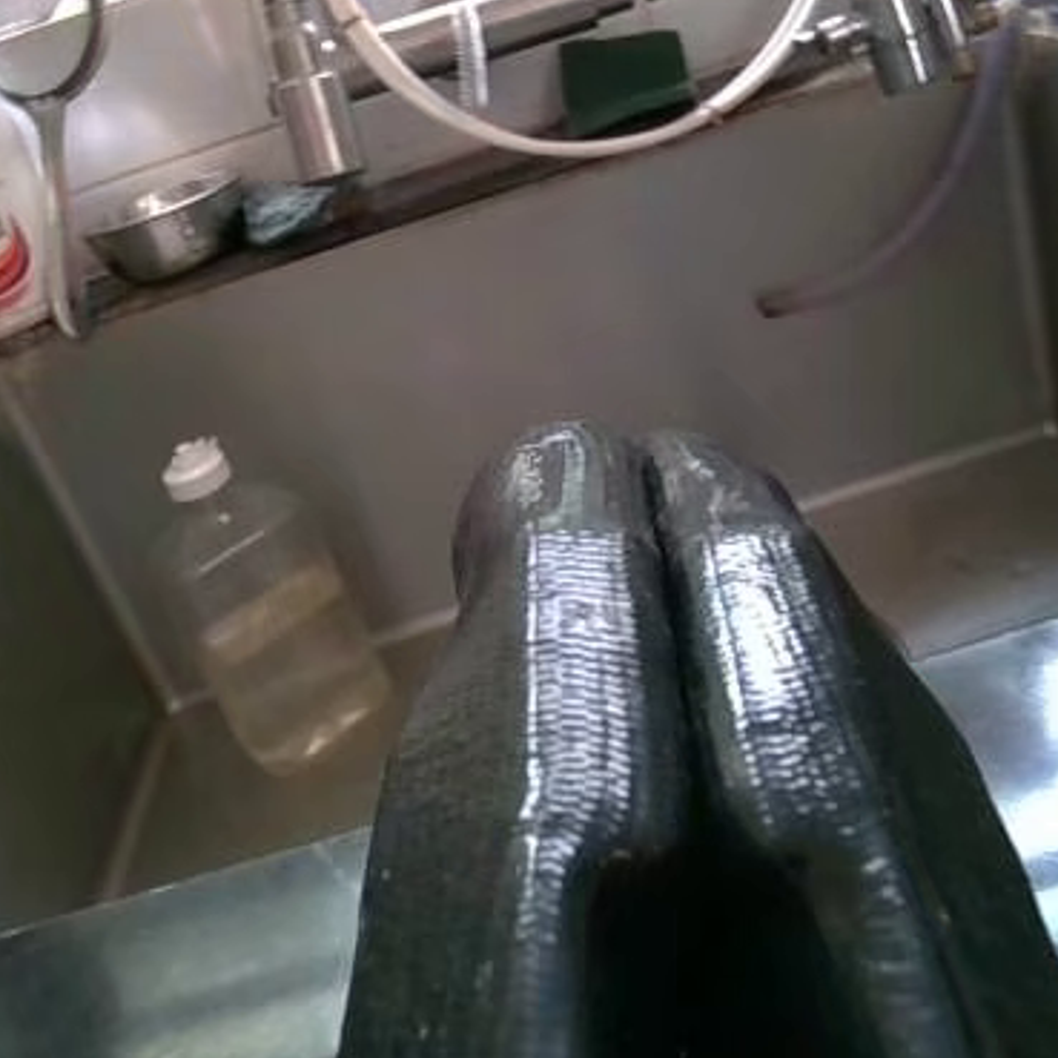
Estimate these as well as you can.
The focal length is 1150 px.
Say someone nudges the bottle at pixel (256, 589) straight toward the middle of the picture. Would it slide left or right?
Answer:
Right
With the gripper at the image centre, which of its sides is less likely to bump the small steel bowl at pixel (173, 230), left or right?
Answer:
Right
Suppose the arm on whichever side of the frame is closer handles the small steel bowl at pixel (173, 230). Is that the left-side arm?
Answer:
Yes
